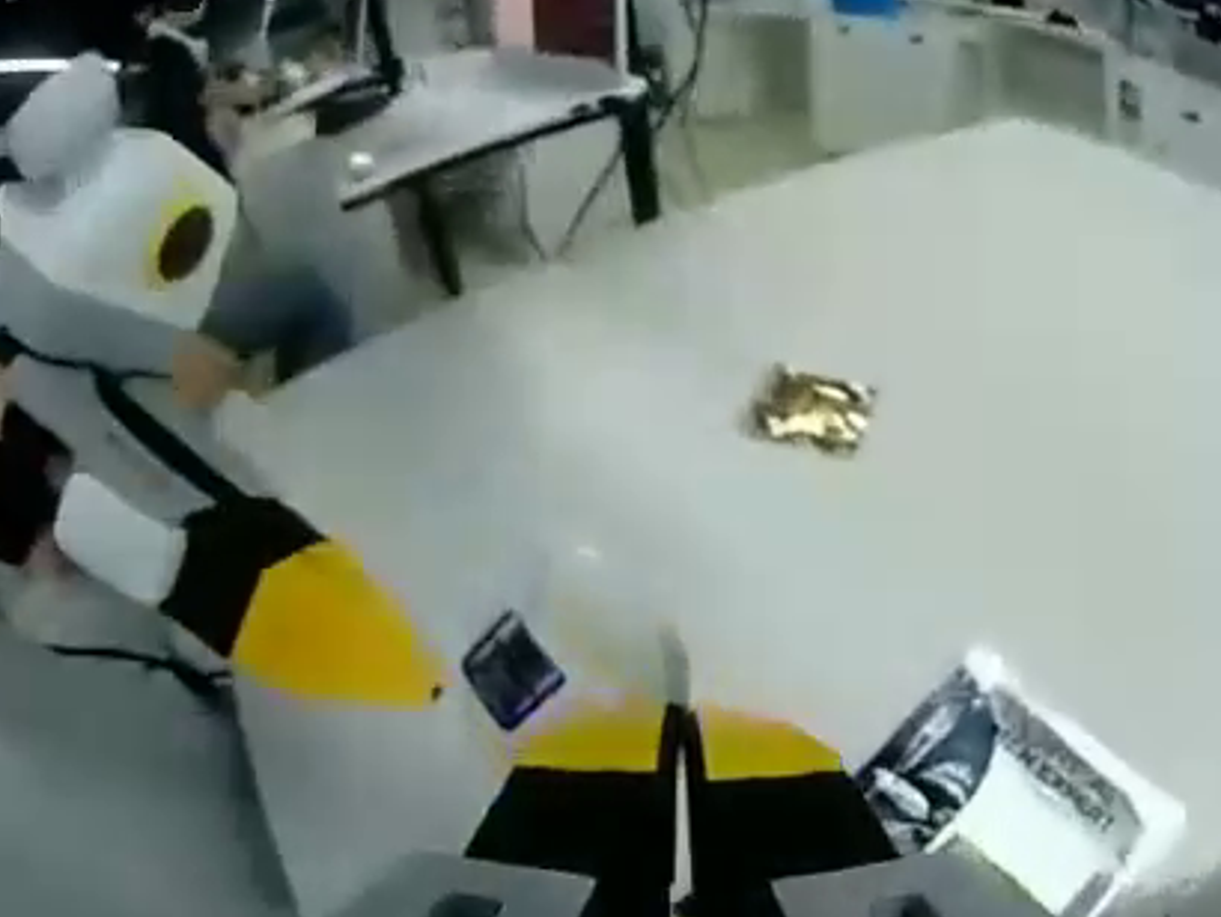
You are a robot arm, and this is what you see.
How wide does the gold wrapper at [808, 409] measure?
approximately 6.8 cm
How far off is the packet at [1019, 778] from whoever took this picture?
approximately 17.6 cm
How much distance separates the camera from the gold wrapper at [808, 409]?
approximately 34.3 cm
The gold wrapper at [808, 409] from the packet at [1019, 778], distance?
approximately 22.0 cm
